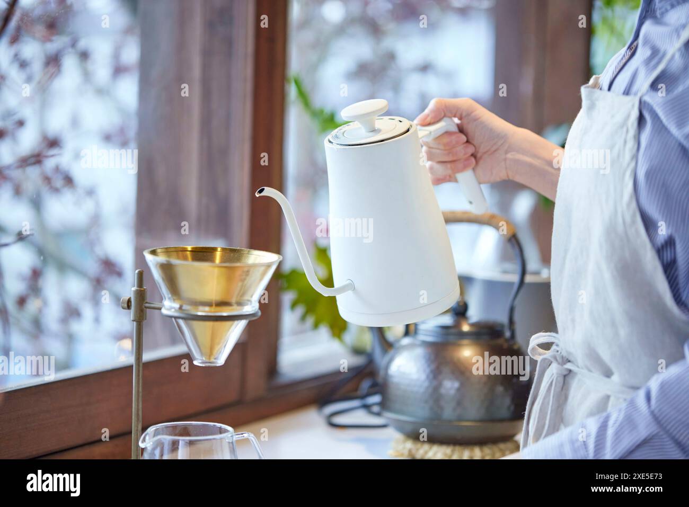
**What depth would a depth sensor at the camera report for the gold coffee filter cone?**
About 35.7 inches.

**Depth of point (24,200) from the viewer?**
About 47.9 inches.

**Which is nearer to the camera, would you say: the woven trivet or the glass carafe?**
The glass carafe.

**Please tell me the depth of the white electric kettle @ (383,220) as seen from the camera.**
About 39.4 inches.

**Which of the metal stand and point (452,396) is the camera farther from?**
Point (452,396).

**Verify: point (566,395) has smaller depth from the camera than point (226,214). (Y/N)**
Y.

